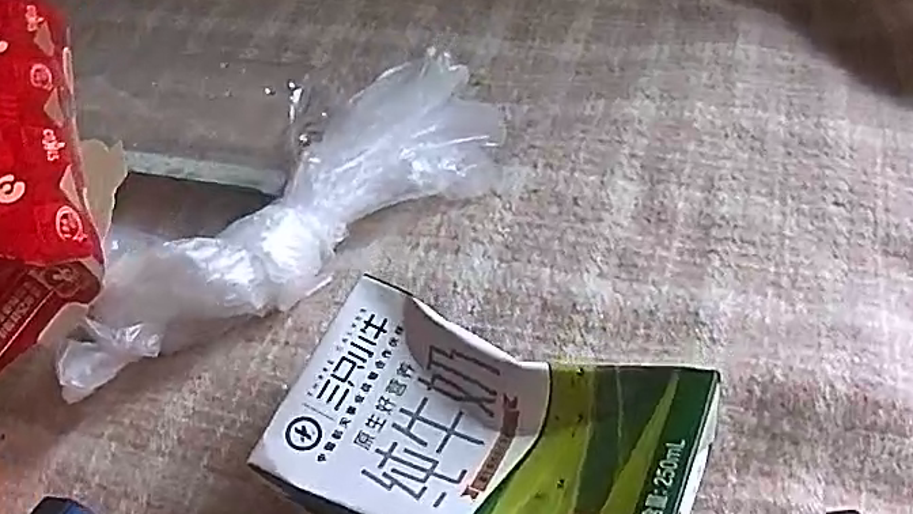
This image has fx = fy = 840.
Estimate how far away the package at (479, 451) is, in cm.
22.7
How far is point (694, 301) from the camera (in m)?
0.301
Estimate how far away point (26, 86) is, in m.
0.282
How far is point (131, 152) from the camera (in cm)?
38.1
